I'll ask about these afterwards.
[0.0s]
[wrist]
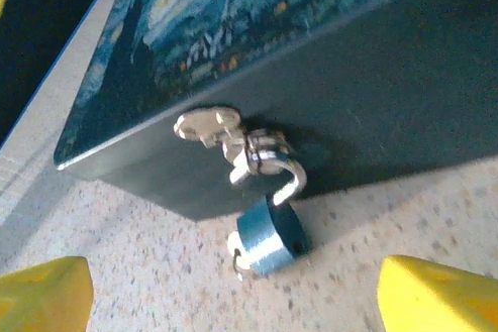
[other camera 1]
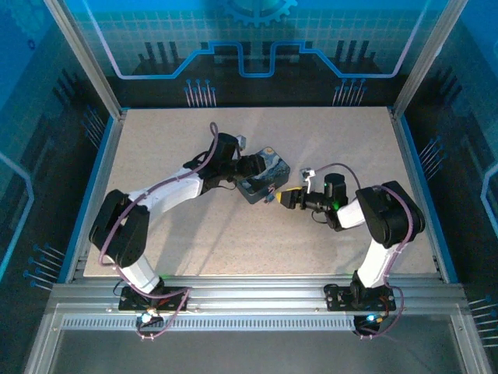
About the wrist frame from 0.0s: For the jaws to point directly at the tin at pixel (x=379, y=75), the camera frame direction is up.
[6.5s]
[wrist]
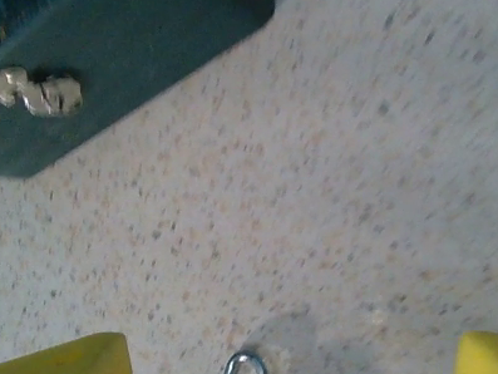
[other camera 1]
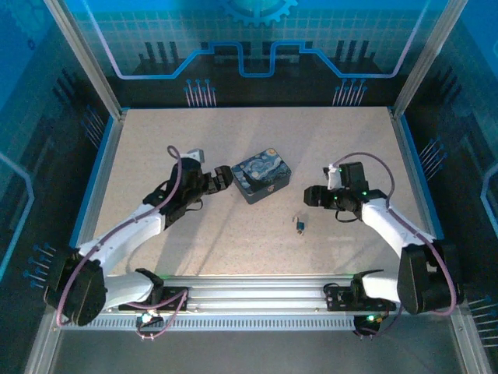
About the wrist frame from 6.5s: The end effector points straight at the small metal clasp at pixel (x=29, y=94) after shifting 9.5cm left and 1.9cm up.
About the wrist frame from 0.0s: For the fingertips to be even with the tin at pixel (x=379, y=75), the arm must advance 1.8cm.
